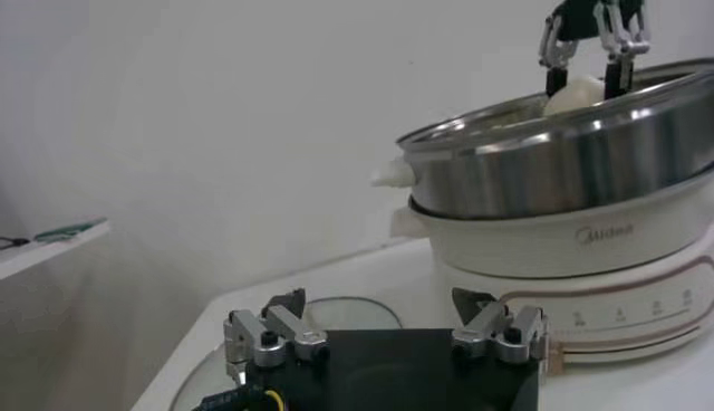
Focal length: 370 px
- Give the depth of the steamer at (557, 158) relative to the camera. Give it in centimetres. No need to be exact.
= 27
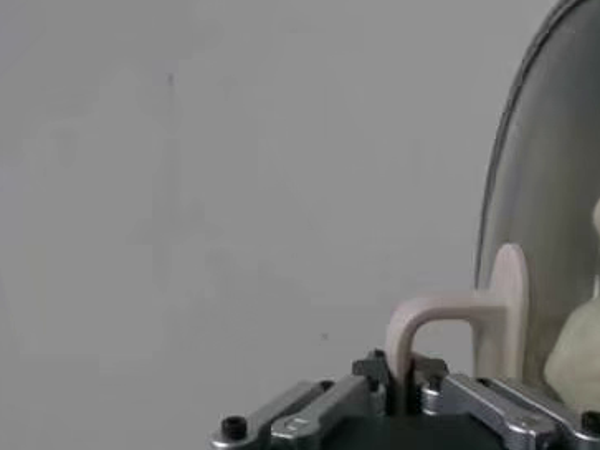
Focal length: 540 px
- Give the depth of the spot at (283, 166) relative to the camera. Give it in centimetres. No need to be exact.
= 50
